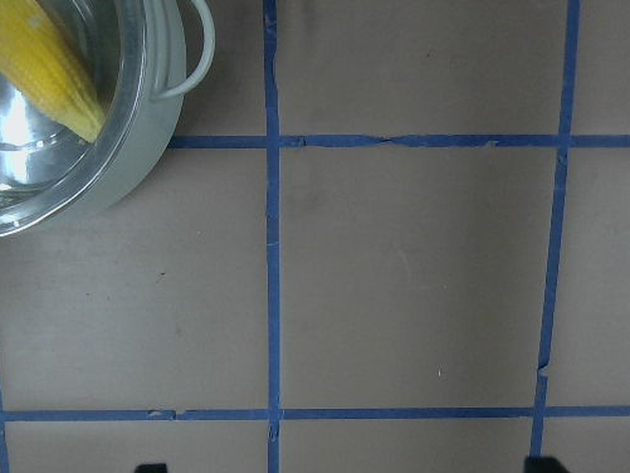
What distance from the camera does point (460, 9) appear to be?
466 millimetres

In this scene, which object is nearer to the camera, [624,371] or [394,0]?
[394,0]

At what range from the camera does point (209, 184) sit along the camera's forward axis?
1.573 ft

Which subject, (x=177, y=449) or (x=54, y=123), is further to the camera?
(x=177, y=449)

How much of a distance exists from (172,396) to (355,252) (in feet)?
0.672

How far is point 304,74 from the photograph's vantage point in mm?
469

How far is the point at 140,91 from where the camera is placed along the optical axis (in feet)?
1.122

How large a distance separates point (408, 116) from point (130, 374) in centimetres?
32.2

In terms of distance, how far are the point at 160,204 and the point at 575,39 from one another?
356mm

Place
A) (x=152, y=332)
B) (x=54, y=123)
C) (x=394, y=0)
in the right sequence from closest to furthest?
1. (x=54, y=123)
2. (x=394, y=0)
3. (x=152, y=332)

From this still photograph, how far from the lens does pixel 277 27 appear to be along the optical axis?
46.3 centimetres

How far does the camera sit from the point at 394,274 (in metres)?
0.498

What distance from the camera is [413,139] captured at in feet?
1.576

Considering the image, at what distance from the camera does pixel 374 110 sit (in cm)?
47.5

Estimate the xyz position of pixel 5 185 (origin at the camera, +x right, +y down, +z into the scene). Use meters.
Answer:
(-0.226, -0.037, 0.423)

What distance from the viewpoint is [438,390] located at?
0.515 meters

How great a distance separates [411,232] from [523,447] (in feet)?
0.739

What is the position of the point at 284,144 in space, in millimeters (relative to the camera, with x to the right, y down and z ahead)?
(-25, -75, 477)

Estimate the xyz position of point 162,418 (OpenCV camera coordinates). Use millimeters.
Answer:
(-135, 162, 510)

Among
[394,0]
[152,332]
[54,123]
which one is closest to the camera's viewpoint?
[54,123]

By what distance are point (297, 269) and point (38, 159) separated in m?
0.217

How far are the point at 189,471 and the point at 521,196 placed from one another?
377 mm

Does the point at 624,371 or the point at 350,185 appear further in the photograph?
the point at 624,371
